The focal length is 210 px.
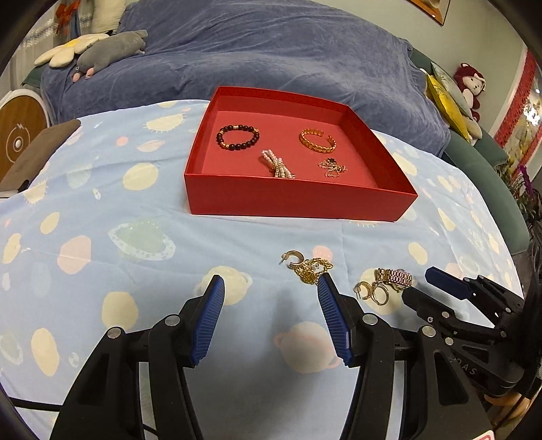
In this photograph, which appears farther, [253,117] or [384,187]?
[253,117]

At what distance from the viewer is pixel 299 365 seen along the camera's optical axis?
0.12m

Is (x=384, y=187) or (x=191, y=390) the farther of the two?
(x=384, y=187)

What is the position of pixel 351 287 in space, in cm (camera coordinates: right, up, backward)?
(7.0, -5.3, -17.1)

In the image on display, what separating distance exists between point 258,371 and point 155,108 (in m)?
0.42

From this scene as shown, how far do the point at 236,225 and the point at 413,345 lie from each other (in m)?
0.16

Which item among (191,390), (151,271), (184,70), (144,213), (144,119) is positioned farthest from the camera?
(184,70)

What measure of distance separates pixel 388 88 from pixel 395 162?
1028mm

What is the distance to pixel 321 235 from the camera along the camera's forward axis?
0.649 ft

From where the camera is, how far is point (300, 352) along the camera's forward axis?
13.1 cm

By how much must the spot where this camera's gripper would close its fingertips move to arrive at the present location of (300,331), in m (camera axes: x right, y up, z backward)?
(0.021, -0.042, -0.011)

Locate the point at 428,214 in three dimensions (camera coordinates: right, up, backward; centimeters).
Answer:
(24.5, 2.0, -26.3)

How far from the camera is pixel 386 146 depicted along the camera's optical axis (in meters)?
0.38

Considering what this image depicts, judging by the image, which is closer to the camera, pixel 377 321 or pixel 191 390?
pixel 377 321

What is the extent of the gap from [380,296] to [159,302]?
188 mm

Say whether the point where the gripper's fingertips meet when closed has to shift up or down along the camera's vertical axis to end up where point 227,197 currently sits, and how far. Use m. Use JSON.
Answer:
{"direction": "up", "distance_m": 0.060}

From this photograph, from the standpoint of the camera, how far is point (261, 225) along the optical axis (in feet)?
0.63

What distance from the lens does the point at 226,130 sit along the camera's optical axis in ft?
0.91

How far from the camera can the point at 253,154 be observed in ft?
0.84

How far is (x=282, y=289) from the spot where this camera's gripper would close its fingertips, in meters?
0.03

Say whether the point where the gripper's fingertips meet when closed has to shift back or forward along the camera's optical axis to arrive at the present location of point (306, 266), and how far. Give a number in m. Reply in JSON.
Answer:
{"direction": "forward", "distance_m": 0.045}

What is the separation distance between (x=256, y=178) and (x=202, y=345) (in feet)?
0.40

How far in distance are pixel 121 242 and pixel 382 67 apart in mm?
1484

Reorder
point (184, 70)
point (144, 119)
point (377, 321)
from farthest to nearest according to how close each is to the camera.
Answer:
point (184, 70), point (144, 119), point (377, 321)

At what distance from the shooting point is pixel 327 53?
830mm

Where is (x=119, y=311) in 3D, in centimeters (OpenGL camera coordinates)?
(-11.6, -6.4, -11.9)

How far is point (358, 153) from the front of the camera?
308 mm
